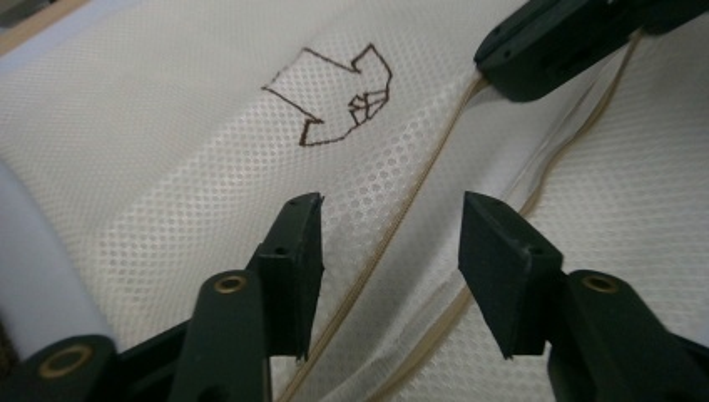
<question>Depth estimate for the spot at 17,64, please. Use centimetres. No need to be exact.</question>
<answer>~26 centimeters.</answer>
<question>Next: the spot at 616,153 or the spot at 163,171, which is closer to the camera?</question>
<answer>The spot at 616,153.</answer>
<question>For this photo, is the spot at 218,315 or the spot at 204,270 closer to the camera?</question>
<answer>The spot at 218,315.</answer>
<question>Is the separation between the spot at 341,262 and the camera under 30 centimeters?</question>
<answer>Yep.</answer>
<question>Estimate how far the spot at 218,315 lies from the spot at 163,171 in the physical scene. Use centimetres. No need to be exact.</question>
<answer>~16 centimeters.</answer>
